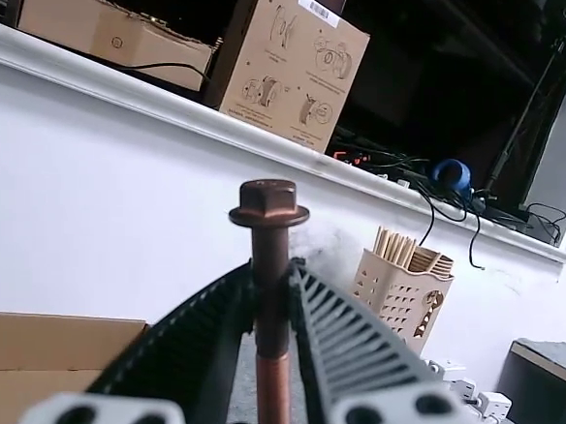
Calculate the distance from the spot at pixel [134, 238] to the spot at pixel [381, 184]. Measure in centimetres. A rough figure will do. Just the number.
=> 39
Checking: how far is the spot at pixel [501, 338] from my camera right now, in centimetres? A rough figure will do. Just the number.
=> 107
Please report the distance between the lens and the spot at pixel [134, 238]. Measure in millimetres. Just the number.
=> 497
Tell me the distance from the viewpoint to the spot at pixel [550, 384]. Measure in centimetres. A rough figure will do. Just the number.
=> 108
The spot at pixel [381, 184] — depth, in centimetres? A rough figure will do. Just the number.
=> 70
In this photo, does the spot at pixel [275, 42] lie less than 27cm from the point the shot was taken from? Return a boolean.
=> False
